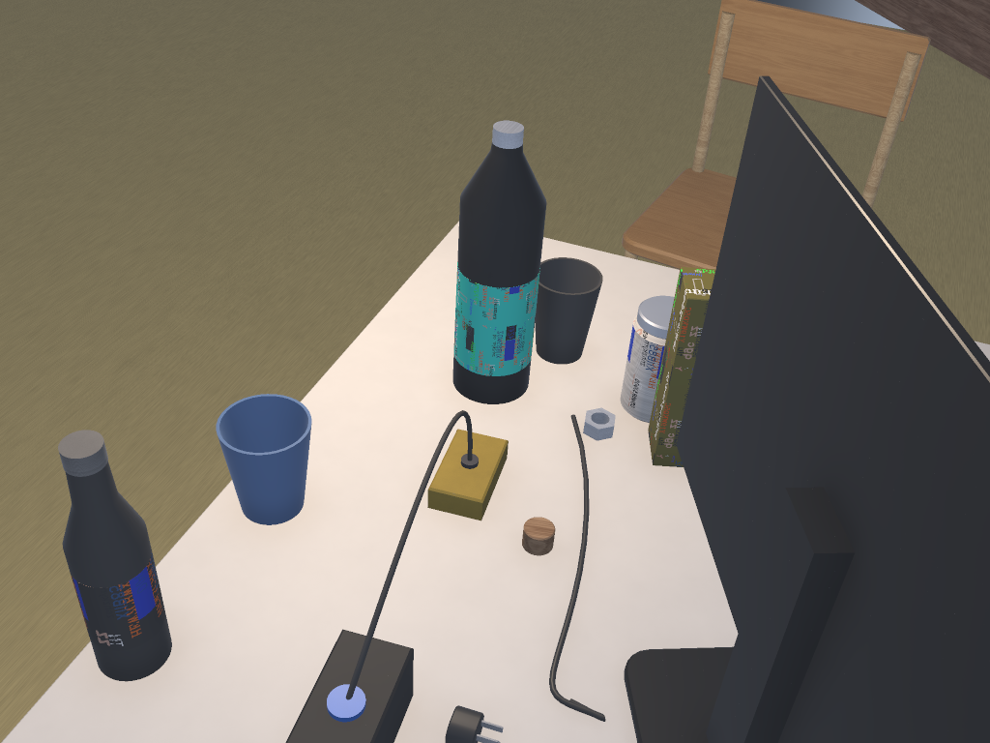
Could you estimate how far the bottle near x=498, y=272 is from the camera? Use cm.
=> The bottle near x=498, y=272 sits about 101.4 cm away.
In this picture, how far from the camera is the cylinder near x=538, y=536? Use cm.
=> 93.3 cm, roughly.
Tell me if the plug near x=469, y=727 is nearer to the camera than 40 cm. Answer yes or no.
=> no
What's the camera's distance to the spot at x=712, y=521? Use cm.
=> Somewhere near 86.3 cm.
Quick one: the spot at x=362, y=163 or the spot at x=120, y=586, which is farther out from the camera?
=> The spot at x=362, y=163 lies farther out.
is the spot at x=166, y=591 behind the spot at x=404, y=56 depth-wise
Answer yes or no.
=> no
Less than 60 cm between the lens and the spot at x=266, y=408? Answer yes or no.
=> no
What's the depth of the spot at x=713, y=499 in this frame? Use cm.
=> Its depth is about 86.0 cm.
